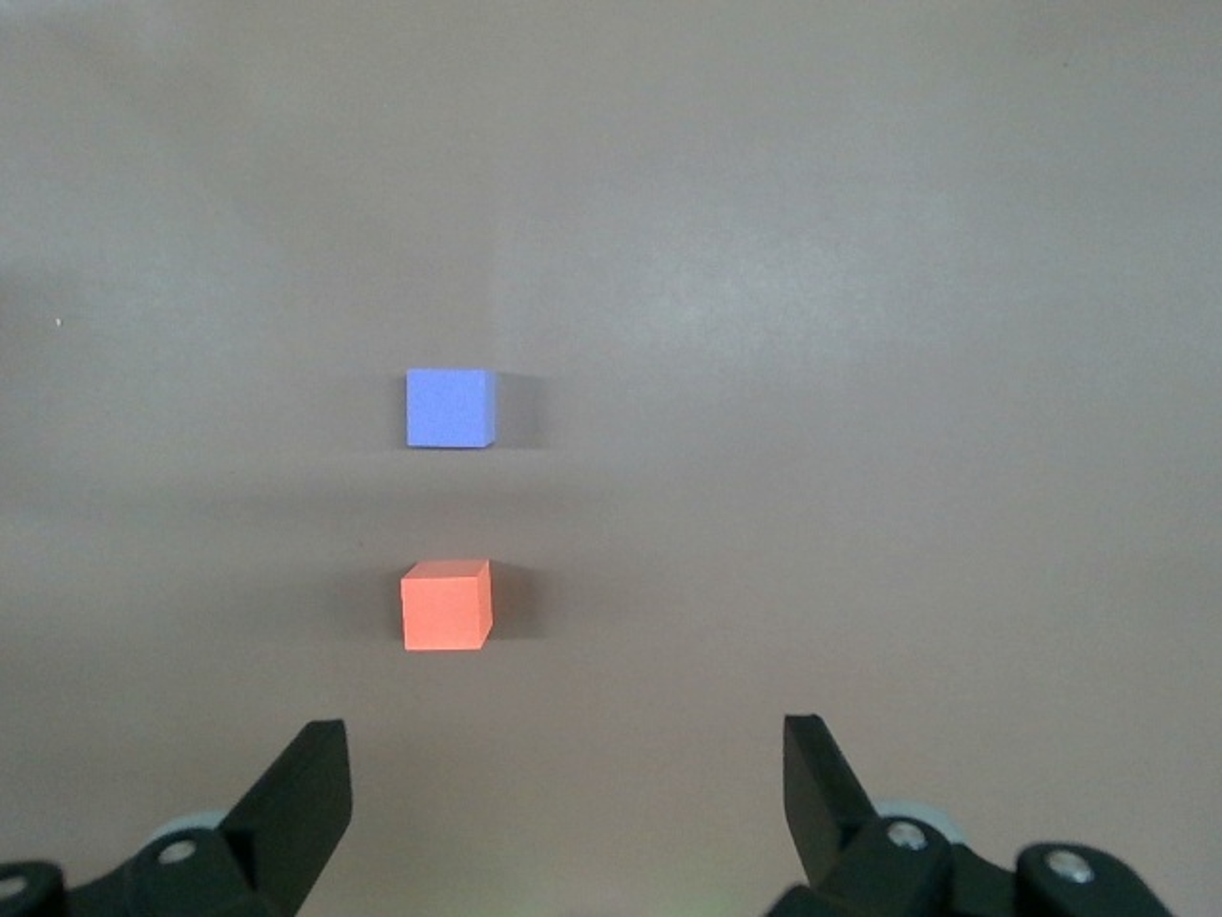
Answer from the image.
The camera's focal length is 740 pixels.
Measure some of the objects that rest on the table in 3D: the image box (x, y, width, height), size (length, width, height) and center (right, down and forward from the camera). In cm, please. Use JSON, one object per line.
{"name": "orange cube", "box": [401, 560, 92, 91], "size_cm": [6.8, 6.5, 6.2], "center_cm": [-13.2, 11.6, 62.1]}

